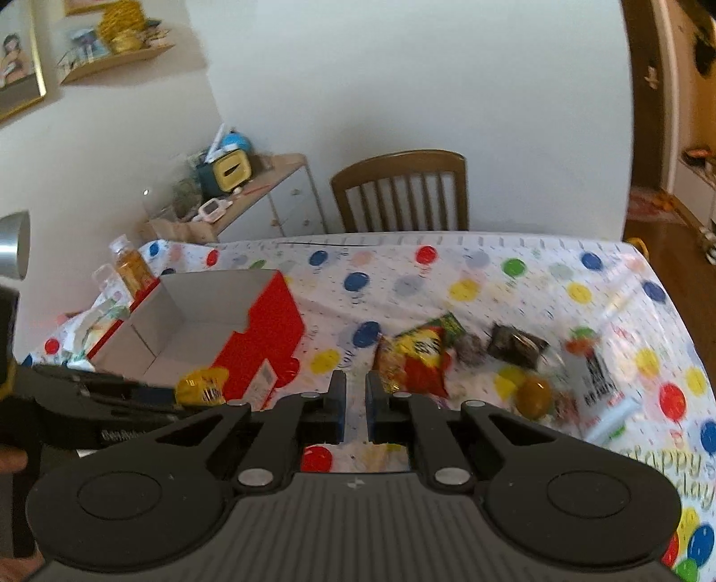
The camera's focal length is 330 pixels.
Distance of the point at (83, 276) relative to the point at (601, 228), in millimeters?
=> They're about 1807 mm apart.
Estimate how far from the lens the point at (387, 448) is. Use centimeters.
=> Estimated at 31 cm.
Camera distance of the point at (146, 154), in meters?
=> Depth: 0.92 m.
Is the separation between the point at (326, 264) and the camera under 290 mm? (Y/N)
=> N
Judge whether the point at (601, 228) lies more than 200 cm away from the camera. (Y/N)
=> N
